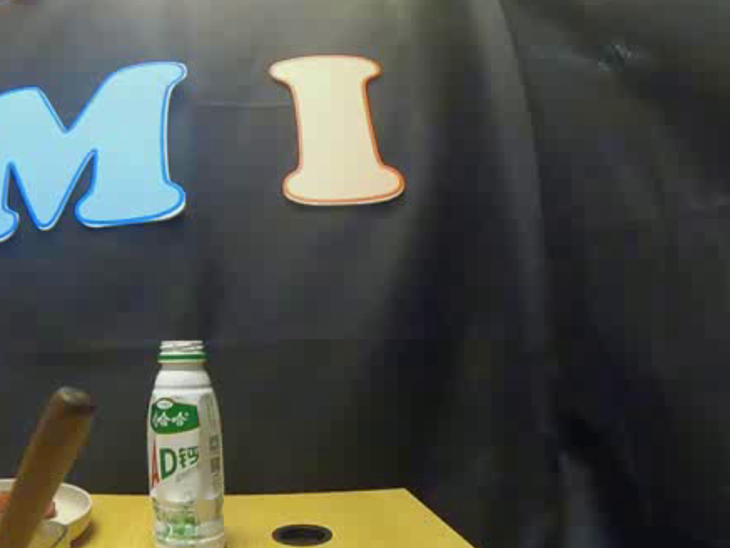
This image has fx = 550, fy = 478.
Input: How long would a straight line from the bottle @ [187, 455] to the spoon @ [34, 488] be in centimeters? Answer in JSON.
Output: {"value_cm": 26.5}
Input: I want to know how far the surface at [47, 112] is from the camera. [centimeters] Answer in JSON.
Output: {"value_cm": 72.2}
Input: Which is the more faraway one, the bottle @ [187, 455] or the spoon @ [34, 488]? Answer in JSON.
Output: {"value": "bottle"}
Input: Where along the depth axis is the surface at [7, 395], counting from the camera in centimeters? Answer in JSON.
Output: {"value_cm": 58.3}
